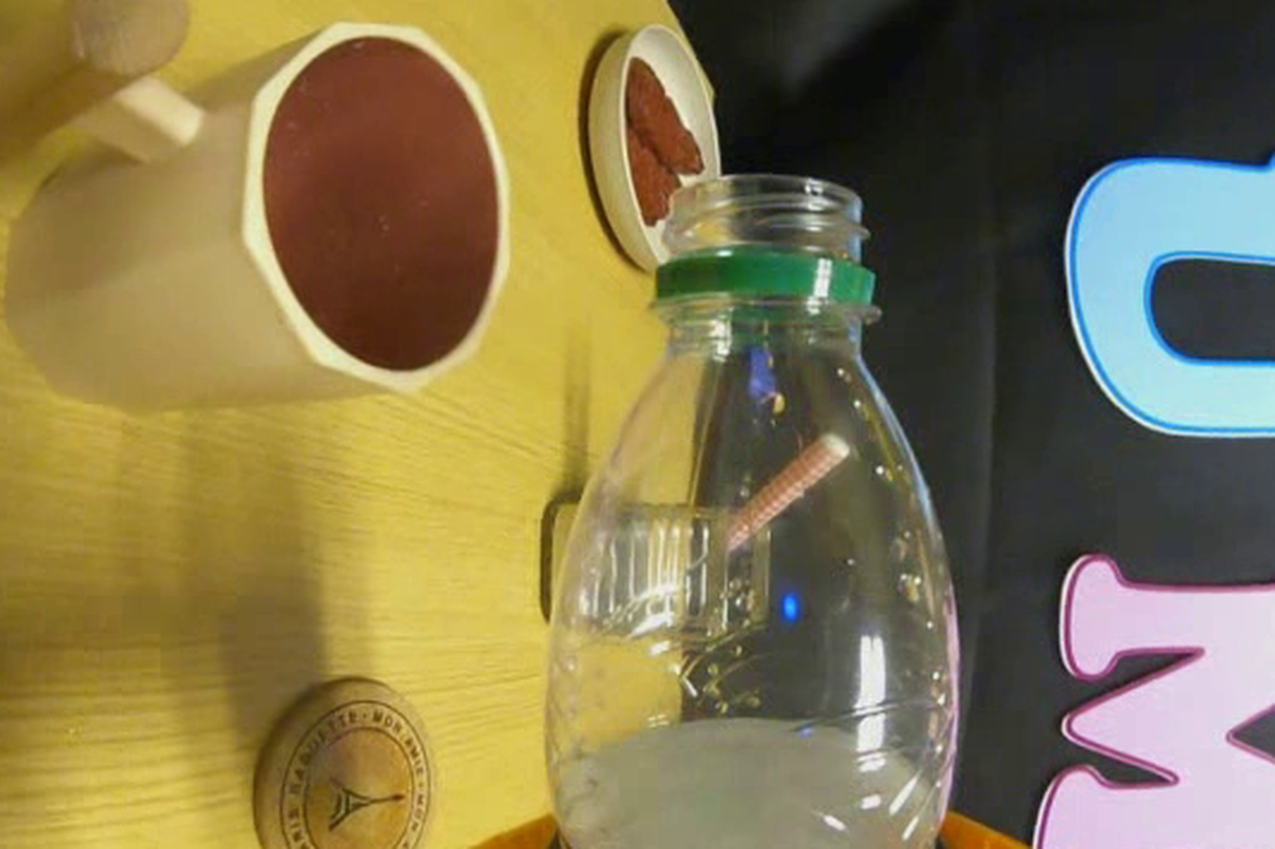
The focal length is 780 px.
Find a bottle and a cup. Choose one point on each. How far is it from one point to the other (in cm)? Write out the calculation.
Bottle: pixel (749, 685), depth ≈ 9.5 cm
Cup: pixel (271, 266), depth ≈ 8.0 cm
Difference in the image plane ≈ 8.4 cm
Depth difference = 9.5 − 8.0 = 1.5 cm
Straight-line distance = √(difference in the image plane² + depth difference²) = √(8.4² + 1.5²) = 8.5 cm
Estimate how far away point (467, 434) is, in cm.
31.0
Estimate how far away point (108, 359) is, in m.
0.10
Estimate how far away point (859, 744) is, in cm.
9.6
